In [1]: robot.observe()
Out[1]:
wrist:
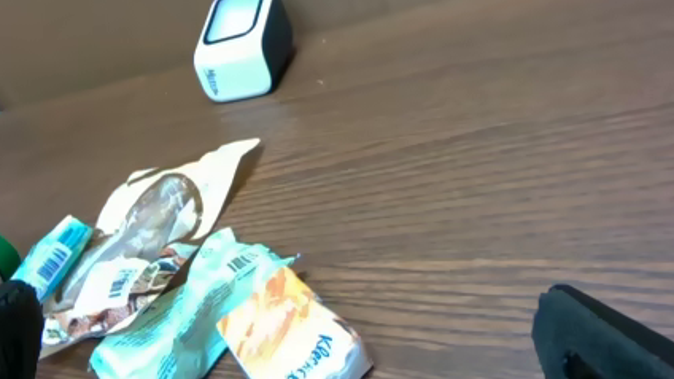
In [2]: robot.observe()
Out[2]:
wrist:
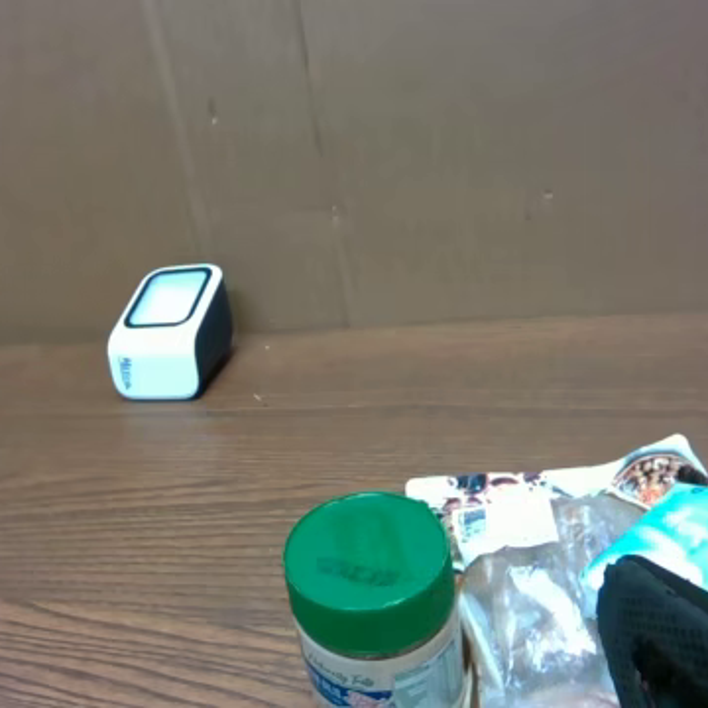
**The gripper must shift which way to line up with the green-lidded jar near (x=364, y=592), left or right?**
right

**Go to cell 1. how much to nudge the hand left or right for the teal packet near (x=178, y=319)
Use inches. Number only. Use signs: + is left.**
2.6

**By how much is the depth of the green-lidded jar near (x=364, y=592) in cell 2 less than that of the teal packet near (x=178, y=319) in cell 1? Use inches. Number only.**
2.8

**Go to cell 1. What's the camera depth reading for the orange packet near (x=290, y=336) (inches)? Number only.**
10.1

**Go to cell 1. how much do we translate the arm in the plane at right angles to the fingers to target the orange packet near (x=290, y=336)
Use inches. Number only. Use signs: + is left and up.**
[0.1, -5.3]

